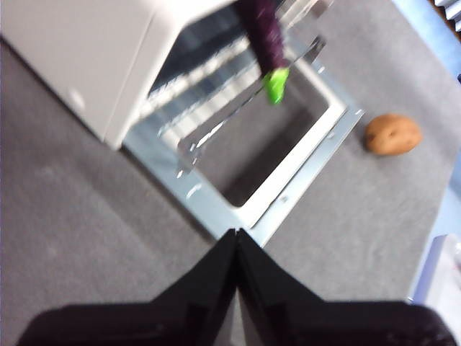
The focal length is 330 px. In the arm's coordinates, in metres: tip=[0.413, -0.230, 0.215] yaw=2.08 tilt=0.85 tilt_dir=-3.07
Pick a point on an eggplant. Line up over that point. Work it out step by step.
Eggplant: pixel (262, 34)
Going straight down, the gripper lands at: (138, 285)
Gap right in the picture ≈ 0.075 m
Gap up in the picture ≈ 0.226 m
Picture right, in the arm's axes = (cos(yaw), sin(yaw)) = (cos(2.08), sin(2.08)) = (-0.487, 0.873)
Picture up, in the arm's axes = (-sin(yaw), cos(yaw)) = (-0.873, -0.487)
Move = gap right × picture right + gap up × picture up = 0.075 × (-0.487, 0.873) + 0.226 × (-0.873, -0.487) = (-0.234, -0.045) m
New position = tip + move = (0.413, -0.230) + (-0.234, -0.045) = (0.179, -0.275) m
Length of the move = √((-0.234)² + (-0.045)²) = 0.238 m
Lined up to begin with (within 0.02 m)? 0.238 ≥ 0.02, so no
